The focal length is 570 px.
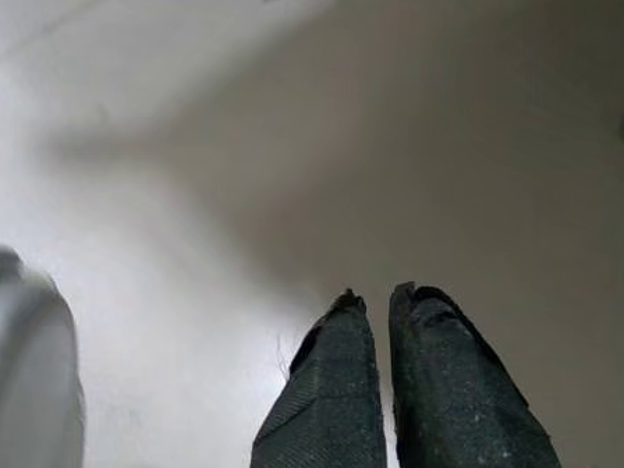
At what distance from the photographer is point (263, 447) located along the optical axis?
0.226ft

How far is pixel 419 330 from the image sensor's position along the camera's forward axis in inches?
3.16

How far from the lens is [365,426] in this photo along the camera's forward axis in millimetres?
65

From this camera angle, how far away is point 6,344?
158 mm

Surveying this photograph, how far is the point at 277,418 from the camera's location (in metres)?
0.071

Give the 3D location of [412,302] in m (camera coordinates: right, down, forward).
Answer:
(0.016, 0.011, 0.091)

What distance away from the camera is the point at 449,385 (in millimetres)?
68

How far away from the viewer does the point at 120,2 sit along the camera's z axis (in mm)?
520

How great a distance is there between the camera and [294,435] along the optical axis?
66 millimetres

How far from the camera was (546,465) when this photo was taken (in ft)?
0.202
